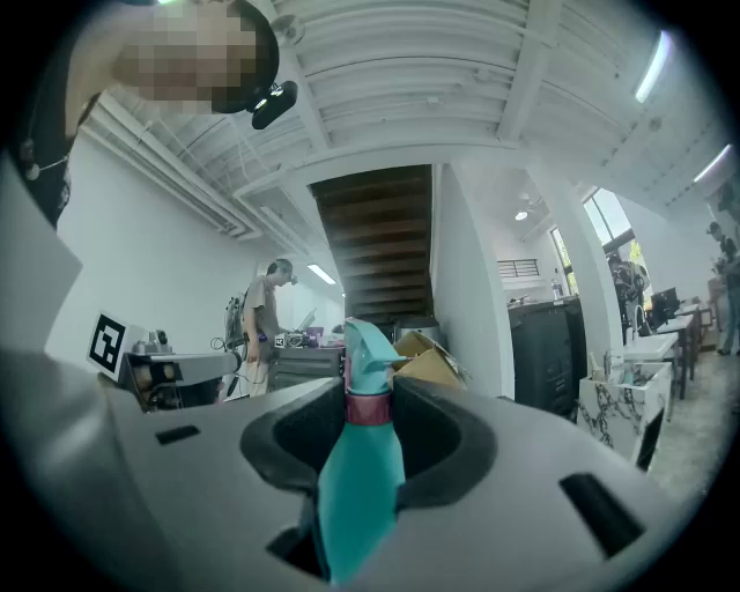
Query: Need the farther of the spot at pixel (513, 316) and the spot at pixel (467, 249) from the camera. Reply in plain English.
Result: That would be the spot at pixel (467, 249).
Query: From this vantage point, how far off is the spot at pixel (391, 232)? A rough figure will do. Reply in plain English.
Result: 2.0 metres or so.
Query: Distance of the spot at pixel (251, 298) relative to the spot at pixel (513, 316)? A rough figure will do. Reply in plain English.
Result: That's roughly 1.8 metres.
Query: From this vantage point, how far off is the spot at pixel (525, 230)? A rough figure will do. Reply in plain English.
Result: The spot at pixel (525, 230) sits about 5.2 metres away.
